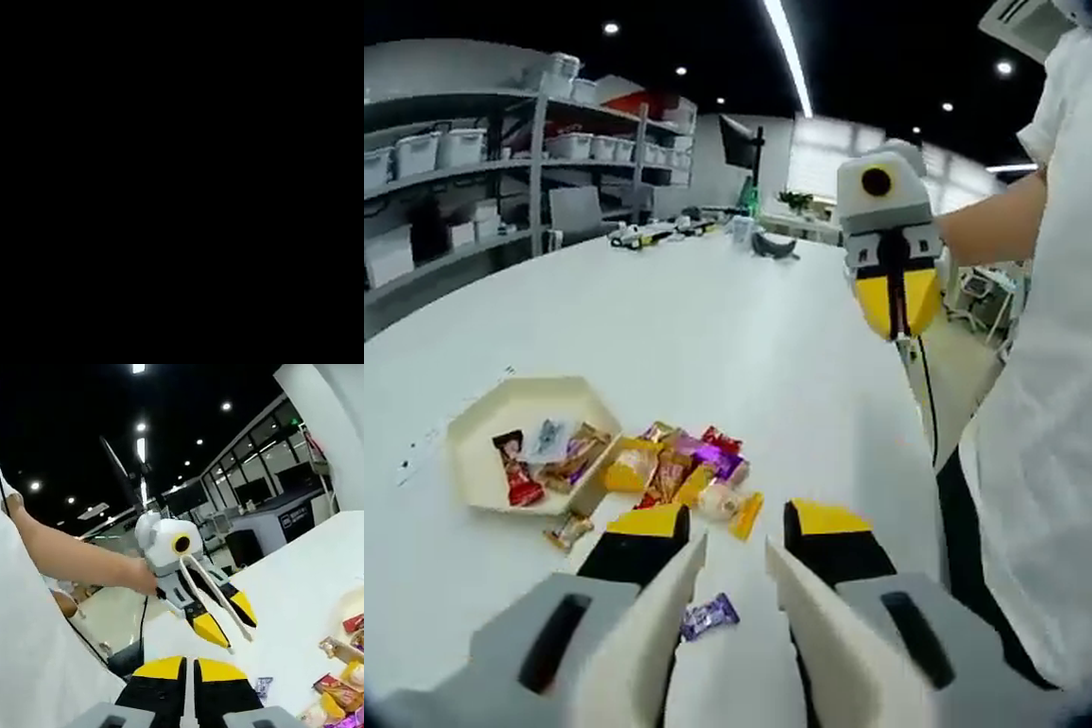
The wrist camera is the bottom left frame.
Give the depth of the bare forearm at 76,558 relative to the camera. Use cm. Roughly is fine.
32
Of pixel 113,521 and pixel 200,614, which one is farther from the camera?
pixel 113,521
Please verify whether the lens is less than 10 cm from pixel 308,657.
no
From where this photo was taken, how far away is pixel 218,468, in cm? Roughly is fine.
515
